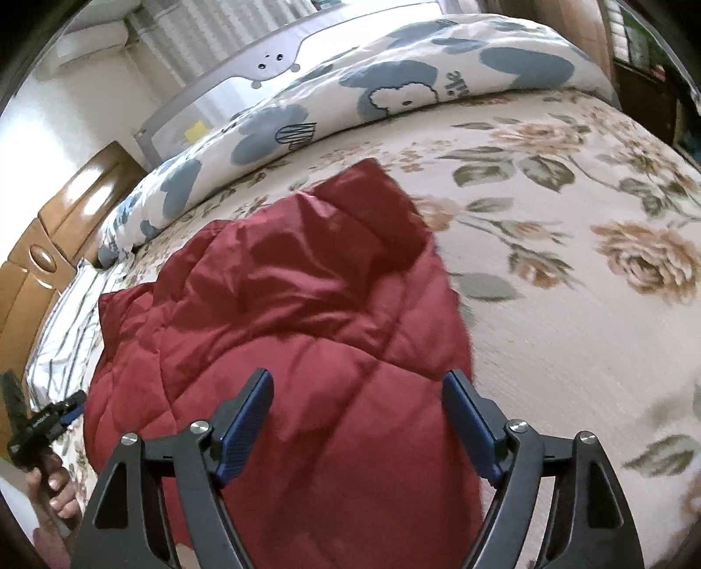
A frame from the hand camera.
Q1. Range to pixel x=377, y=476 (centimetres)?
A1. 9.7 cm.

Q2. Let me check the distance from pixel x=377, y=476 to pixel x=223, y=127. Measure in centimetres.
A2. 97.7 cm.

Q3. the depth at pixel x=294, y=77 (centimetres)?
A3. 94.9 cm.

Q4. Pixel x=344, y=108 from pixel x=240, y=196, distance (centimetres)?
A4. 32.0 cm.

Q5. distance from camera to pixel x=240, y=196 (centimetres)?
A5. 57.0 cm.

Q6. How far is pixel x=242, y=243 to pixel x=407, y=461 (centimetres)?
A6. 17.3 cm.

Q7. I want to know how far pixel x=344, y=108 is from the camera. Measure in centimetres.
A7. 50.4 cm.

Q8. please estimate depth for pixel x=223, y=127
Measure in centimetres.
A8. 67.7 cm.

